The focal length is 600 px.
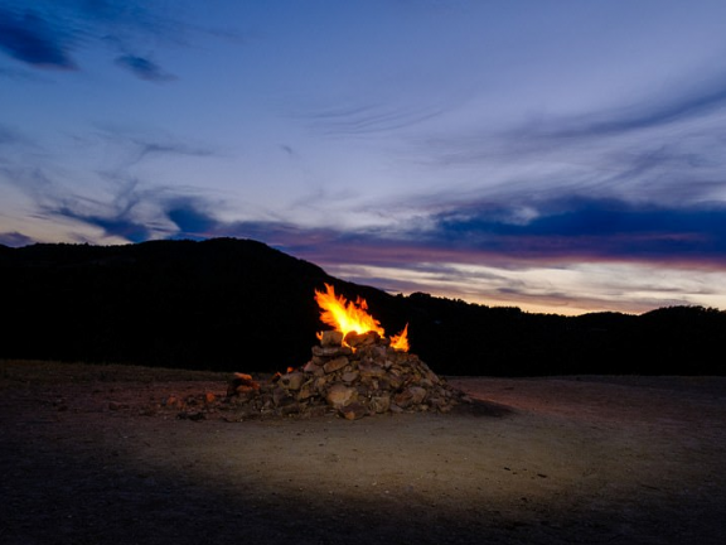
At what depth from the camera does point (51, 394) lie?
13.2 m

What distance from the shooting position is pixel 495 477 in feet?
24.6

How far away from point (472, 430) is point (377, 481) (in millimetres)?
3319

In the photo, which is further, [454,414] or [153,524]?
[454,414]

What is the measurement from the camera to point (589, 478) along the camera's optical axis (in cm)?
769

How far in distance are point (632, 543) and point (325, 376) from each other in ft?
24.2

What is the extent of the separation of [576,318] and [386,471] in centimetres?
6095

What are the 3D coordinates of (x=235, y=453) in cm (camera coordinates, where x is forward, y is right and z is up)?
(834, -179, -254)

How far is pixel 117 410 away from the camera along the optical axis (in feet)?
37.7

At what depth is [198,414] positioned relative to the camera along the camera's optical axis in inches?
430

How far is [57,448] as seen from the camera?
27.3ft

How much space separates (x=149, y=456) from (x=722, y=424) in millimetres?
11115

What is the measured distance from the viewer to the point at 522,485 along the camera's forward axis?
7262 mm

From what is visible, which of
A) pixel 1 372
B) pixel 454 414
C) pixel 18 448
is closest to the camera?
pixel 18 448

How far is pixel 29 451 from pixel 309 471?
12.8 ft

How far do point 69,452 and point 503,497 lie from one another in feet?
18.9

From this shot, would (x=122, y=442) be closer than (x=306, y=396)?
Yes

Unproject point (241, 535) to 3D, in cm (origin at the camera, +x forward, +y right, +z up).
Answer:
(519, -106, -230)

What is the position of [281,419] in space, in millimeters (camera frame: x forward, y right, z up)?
(10972, -1498, -2720)

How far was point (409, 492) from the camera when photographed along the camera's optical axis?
22.2ft

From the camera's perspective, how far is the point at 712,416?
13135 millimetres

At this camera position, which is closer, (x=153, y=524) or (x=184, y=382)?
(x=153, y=524)

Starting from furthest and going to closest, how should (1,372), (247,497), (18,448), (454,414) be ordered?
(1,372) > (454,414) > (18,448) > (247,497)
